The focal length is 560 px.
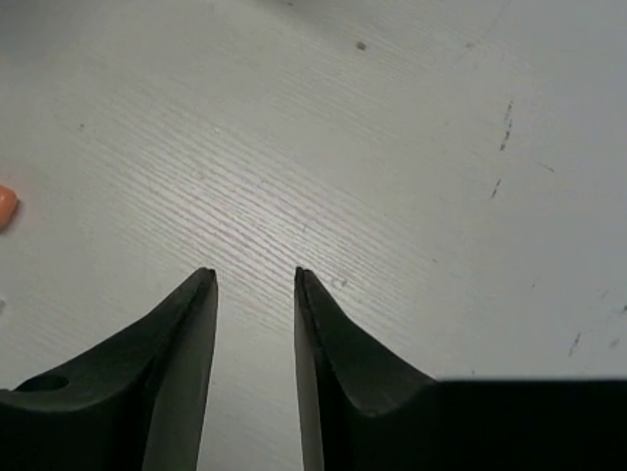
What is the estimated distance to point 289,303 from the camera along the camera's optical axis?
33.3 centimetres

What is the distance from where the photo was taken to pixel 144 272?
327 millimetres

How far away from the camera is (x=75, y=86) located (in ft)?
1.132

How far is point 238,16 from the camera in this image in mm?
367

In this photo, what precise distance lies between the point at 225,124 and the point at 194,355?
0.851 feet

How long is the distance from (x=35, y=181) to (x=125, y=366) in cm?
29.0

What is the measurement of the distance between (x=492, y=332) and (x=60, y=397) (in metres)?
0.311

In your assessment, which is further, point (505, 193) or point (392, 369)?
point (505, 193)

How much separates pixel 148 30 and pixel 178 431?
1.058 ft

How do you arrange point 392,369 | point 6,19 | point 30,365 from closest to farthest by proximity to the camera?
point 392,369
point 30,365
point 6,19

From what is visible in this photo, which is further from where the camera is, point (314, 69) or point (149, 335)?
point (314, 69)

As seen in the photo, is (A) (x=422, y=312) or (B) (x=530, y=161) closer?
(A) (x=422, y=312)

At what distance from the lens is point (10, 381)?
1.004 feet

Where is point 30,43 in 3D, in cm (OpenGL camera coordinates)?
(-18.3, 12.4, -34.7)

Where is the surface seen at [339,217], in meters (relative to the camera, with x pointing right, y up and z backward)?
(0.015, 0.011, -0.347)

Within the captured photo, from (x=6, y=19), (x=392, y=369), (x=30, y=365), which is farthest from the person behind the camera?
(x=6, y=19)

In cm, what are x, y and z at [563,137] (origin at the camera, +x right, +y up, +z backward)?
(16.3, 6.4, -37.5)

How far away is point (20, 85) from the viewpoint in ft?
1.120

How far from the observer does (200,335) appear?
0.118 meters

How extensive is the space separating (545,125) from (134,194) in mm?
269

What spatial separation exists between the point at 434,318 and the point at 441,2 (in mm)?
215

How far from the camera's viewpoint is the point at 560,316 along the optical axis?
1.147ft

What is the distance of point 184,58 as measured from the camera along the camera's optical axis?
357mm
